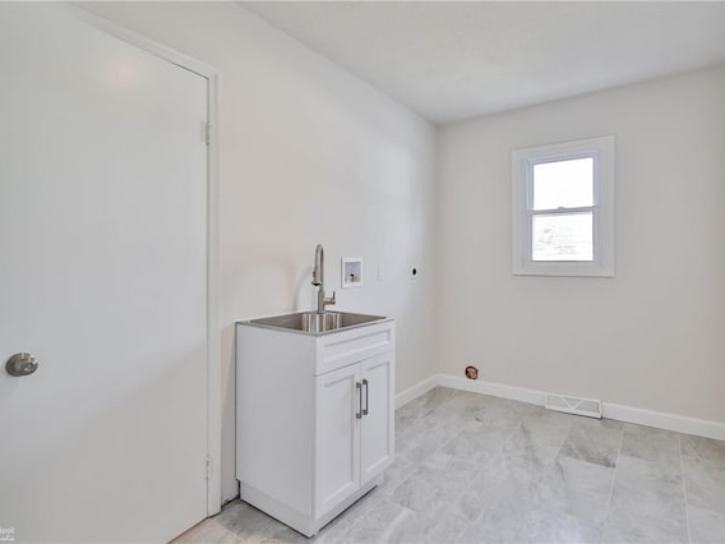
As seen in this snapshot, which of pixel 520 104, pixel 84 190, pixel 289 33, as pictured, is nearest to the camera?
pixel 84 190

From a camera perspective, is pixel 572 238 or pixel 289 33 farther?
pixel 572 238

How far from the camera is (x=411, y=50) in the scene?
254 centimetres

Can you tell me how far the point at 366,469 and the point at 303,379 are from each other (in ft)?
2.14

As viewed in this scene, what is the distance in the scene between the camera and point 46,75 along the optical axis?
4.53 feet

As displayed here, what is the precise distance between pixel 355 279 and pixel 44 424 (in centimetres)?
190

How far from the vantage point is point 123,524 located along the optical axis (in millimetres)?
1608

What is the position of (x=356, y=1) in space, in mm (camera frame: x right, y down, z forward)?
(-29, -1375, 2066)

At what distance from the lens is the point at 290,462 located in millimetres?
1852

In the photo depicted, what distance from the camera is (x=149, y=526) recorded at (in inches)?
66.9

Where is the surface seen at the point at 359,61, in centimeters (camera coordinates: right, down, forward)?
(-2, -139, 269)

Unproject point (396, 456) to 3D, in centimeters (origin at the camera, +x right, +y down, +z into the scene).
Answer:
(21, 115, 253)

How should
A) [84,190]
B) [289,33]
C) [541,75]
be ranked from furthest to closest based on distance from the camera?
[541,75], [289,33], [84,190]

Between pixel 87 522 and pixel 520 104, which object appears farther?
pixel 520 104

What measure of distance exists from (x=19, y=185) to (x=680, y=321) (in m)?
3.84

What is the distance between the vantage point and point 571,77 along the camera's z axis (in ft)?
9.55

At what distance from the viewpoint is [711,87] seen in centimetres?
279

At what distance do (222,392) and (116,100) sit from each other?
4.46 ft

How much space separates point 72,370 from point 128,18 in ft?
4.55

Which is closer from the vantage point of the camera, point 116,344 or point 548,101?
point 116,344

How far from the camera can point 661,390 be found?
2999mm

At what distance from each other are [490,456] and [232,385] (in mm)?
1635

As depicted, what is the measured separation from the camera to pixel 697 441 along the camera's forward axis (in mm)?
2754
